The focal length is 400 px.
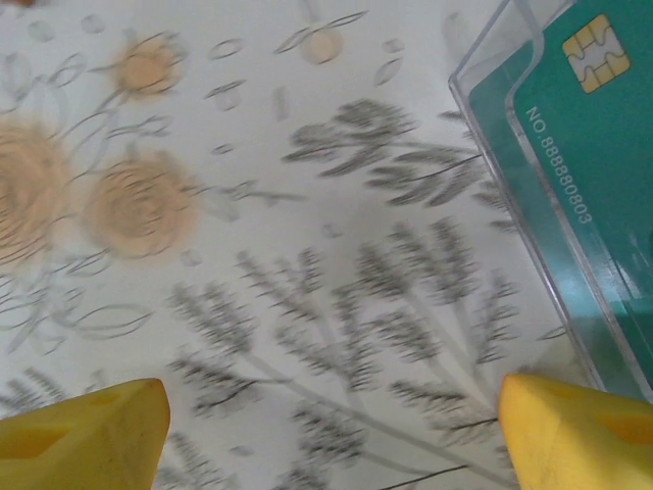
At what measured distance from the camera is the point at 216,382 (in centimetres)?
10.2

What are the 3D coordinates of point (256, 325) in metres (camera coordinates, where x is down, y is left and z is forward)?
(0.021, 0.019, 0.102)

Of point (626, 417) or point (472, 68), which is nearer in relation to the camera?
point (626, 417)

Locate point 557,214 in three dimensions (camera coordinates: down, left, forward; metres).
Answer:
(-0.007, -0.055, 0.095)

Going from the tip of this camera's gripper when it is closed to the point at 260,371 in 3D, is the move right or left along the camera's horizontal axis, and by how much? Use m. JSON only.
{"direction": "left", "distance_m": 0.019}

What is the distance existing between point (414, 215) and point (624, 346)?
57mm

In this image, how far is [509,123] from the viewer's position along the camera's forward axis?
9.9 centimetres

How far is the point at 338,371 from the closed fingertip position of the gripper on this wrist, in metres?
0.007

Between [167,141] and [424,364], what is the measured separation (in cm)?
8.9

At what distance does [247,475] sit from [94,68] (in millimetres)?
117

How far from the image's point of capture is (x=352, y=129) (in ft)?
0.336

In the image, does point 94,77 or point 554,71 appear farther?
point 94,77

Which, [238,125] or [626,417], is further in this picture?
[238,125]

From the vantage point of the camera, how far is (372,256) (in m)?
0.100

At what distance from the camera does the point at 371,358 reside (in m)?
0.099

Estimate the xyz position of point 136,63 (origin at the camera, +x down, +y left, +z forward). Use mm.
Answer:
(-50, 53, 109)

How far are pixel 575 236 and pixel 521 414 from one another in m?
0.043

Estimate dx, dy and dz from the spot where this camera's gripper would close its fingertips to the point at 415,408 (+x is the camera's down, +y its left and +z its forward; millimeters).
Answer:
(5, -20, 4)

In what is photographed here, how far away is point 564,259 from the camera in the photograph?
3.75 inches

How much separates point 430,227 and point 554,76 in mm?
43

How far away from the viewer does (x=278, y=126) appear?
0.104 m

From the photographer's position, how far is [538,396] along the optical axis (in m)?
0.079

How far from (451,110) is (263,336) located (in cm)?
7.4

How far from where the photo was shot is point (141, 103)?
0.108 meters

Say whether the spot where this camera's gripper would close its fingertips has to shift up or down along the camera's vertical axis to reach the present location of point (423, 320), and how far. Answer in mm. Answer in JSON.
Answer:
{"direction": "up", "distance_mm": 17}
